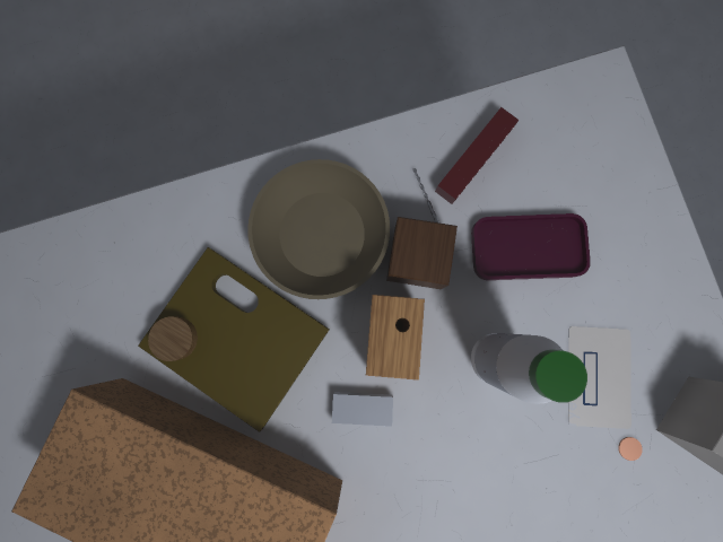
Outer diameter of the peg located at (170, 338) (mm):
38mm
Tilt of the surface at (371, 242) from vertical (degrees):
37°
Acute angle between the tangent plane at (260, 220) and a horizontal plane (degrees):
59°
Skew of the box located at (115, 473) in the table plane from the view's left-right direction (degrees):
24°
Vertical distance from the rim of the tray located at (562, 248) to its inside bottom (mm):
8mm
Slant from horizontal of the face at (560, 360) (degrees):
0°
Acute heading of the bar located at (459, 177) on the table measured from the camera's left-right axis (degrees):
51°
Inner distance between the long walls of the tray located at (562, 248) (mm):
51mm
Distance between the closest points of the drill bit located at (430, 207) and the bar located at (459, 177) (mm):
8mm
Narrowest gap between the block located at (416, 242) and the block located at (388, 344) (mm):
16mm
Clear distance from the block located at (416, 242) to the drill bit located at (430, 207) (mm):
5mm
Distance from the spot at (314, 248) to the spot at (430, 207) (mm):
113mm
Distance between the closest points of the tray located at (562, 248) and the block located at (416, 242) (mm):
21mm
